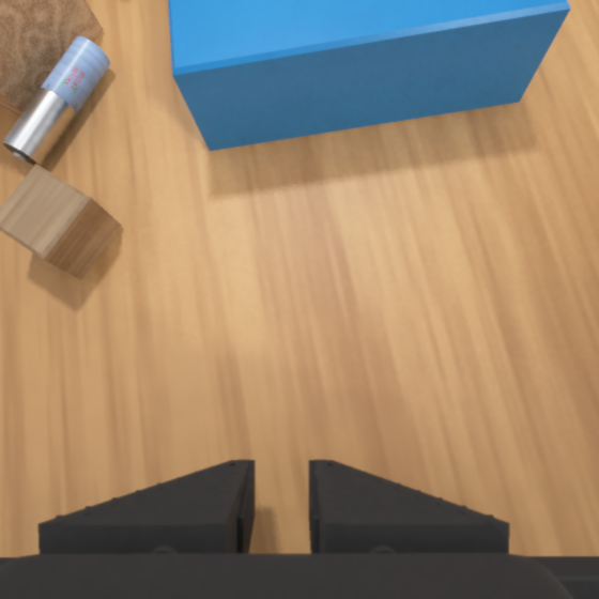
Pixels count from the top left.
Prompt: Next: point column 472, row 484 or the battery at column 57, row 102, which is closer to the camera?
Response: Point column 472, row 484

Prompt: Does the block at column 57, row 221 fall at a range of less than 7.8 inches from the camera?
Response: Yes

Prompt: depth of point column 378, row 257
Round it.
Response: 6 inches

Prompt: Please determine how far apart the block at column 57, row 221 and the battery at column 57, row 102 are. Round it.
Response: 2 inches

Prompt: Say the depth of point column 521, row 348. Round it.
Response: 6 inches

